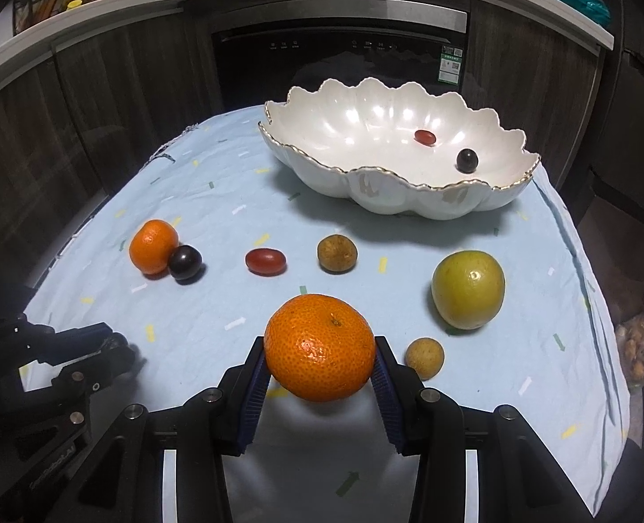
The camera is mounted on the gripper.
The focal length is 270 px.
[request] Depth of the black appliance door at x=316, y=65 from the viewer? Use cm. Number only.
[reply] 49.8
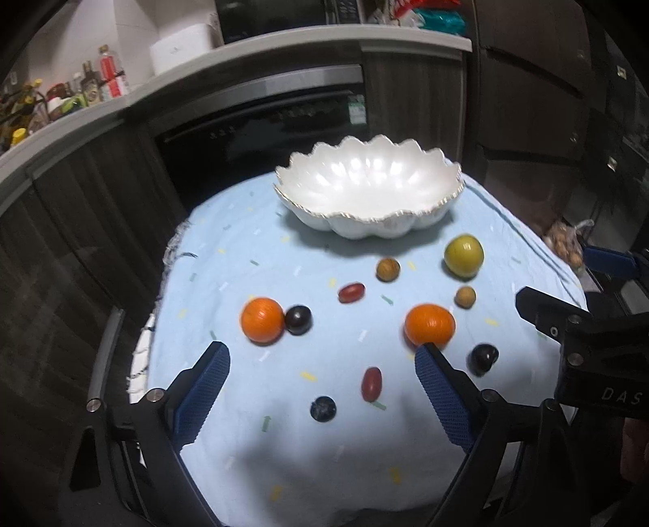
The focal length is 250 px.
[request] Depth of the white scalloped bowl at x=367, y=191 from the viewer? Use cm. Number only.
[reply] 40.4
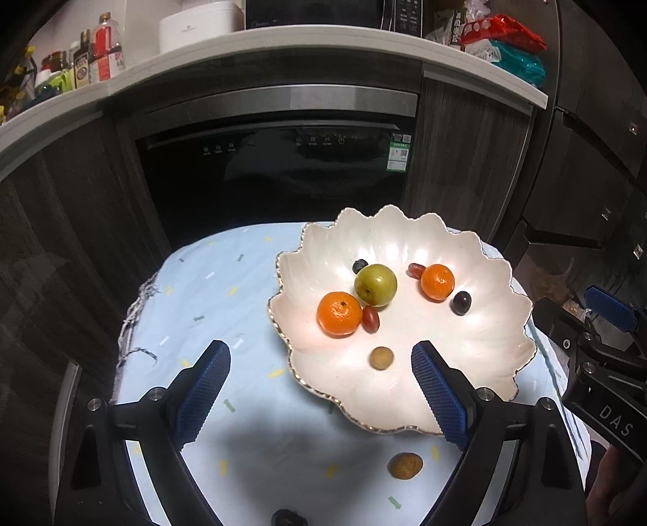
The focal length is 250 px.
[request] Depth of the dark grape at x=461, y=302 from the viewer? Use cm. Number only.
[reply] 26.2
